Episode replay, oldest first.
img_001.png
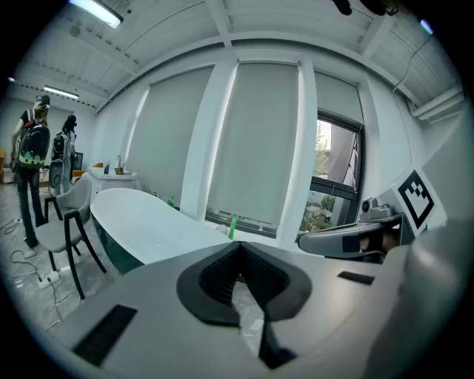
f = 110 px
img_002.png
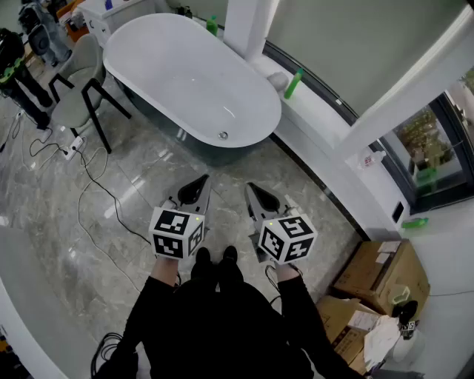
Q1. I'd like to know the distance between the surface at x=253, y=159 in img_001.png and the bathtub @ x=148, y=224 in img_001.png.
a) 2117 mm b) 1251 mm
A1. b) 1251 mm

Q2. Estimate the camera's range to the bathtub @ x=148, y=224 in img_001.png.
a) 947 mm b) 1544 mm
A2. a) 947 mm

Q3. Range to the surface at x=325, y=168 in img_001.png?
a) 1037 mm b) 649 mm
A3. a) 1037 mm

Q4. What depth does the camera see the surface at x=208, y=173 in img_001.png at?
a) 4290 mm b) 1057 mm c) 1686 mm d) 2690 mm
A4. b) 1057 mm

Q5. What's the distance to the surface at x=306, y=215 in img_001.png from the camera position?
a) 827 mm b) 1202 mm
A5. b) 1202 mm

